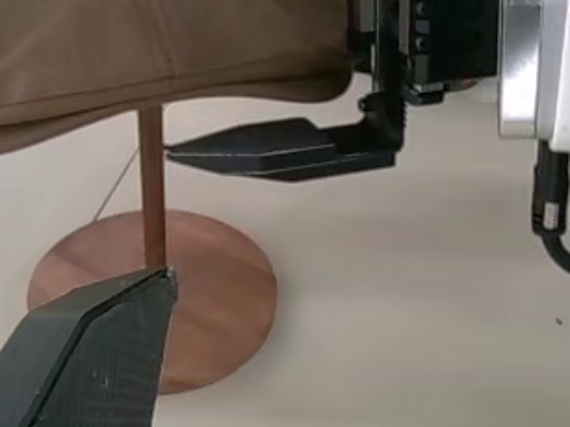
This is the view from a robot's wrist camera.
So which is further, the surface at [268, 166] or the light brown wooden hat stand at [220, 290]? The light brown wooden hat stand at [220, 290].
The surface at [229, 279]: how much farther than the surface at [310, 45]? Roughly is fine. Roughly 15 centimetres.
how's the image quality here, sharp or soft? a bit soft and grainy
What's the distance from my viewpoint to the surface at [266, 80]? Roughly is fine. Roughly 29 centimetres.
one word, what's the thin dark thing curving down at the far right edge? cable
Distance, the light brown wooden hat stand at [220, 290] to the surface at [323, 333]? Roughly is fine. Roughly 6 centimetres.
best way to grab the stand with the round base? grip the upright post, keep it level
